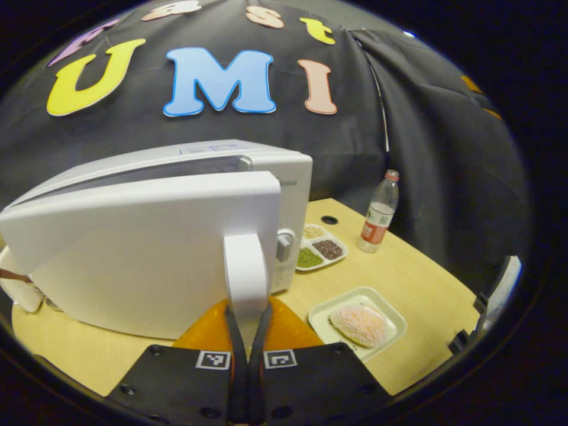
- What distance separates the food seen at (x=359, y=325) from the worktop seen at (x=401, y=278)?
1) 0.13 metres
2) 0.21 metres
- 2) 0.21 metres
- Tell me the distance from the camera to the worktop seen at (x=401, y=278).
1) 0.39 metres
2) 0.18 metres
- 1) 0.39 metres
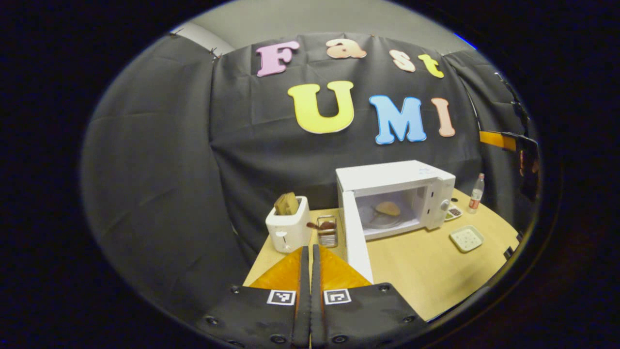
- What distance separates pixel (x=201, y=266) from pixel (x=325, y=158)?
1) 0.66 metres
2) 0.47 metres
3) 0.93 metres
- 3) 0.93 metres
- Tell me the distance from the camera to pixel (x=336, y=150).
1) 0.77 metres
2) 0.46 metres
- 1) 0.77 metres
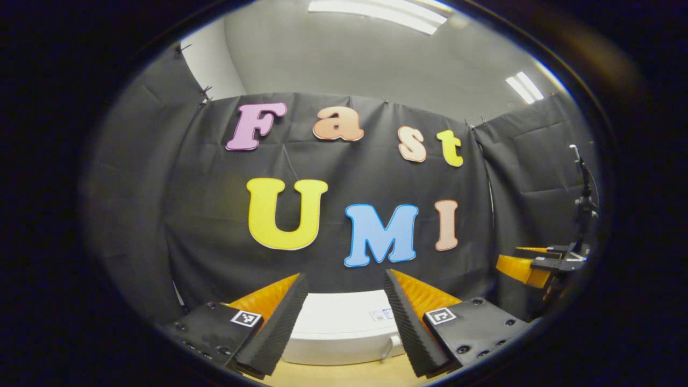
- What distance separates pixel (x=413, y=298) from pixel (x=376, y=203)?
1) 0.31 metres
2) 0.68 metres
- 2) 0.68 metres
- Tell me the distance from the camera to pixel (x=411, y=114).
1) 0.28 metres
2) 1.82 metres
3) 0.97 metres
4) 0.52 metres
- 3) 0.97 metres
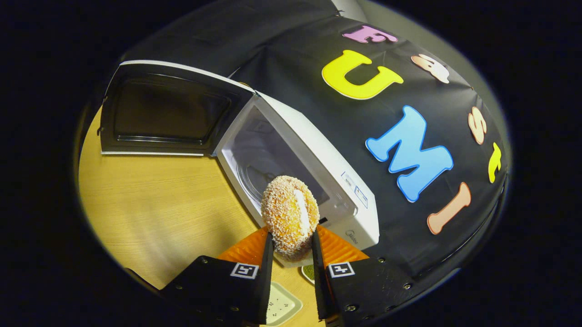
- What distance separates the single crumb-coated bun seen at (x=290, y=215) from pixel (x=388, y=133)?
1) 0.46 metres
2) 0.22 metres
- 1) 0.46 metres
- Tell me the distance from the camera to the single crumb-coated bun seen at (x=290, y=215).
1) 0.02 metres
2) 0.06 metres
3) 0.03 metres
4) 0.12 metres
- 4) 0.12 metres
